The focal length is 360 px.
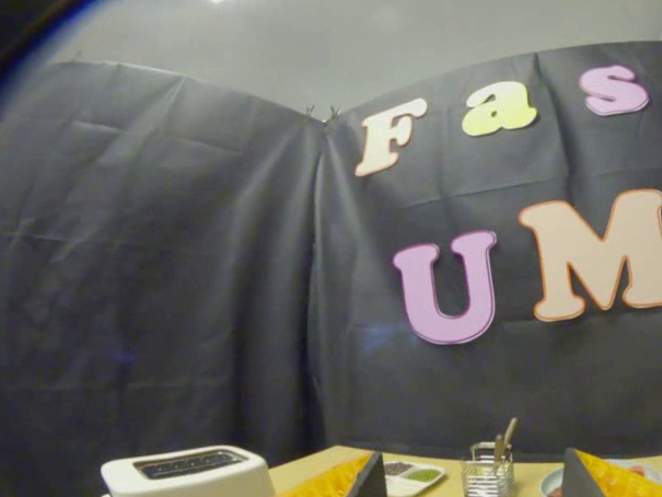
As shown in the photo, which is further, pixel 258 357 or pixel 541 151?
pixel 258 357

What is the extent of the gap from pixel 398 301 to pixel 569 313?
1.612 ft

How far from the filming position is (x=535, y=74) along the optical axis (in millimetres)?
970

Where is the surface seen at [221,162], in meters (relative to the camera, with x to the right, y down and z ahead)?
(-0.411, -0.351, 1.204)

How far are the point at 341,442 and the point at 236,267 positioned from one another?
0.706m

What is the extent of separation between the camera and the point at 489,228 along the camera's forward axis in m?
0.898

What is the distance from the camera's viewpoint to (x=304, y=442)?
99.9cm

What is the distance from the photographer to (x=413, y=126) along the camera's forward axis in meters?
1.244

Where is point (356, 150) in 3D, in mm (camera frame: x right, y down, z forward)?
(70, -445, 1399)

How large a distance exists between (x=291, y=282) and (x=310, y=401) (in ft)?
1.468

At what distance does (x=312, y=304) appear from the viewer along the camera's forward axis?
121.4cm

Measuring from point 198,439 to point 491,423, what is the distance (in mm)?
804

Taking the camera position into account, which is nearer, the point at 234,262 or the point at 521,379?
the point at 521,379

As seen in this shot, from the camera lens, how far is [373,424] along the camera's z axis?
37.86 inches

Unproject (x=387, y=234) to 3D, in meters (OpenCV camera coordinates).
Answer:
(0.179, -0.050, 1.143)

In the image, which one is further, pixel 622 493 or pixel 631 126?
pixel 631 126

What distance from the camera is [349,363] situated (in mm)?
1090

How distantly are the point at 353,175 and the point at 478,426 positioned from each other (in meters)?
1.066

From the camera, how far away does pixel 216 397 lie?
0.908 m

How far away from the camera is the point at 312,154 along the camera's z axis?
59.10 inches

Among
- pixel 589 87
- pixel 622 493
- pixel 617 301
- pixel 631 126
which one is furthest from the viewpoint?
pixel 589 87

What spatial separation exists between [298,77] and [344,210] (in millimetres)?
881

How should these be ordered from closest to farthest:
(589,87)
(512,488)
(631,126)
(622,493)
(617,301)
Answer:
(622,493), (512,488), (617,301), (631,126), (589,87)
